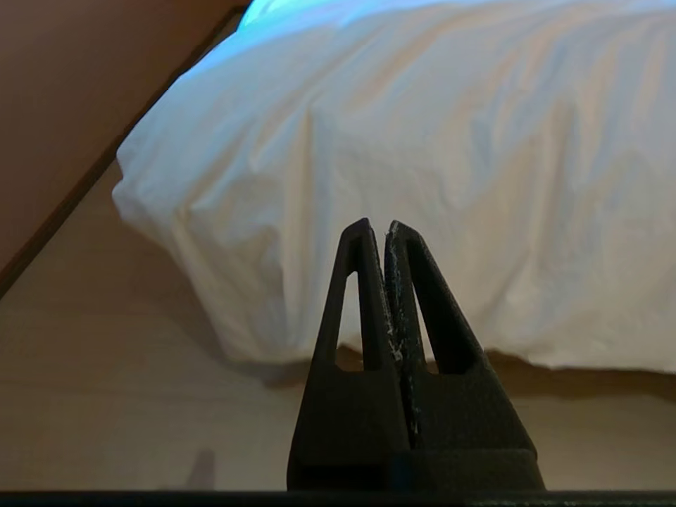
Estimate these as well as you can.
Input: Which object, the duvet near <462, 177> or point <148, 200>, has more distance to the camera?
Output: point <148, 200>
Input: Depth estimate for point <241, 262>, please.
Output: approximately 63.5cm
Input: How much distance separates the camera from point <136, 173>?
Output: approximately 65.8cm
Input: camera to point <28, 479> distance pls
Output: approximately 86.7cm
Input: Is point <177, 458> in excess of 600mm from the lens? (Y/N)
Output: Y
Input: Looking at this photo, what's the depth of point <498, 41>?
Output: approximately 58.8cm
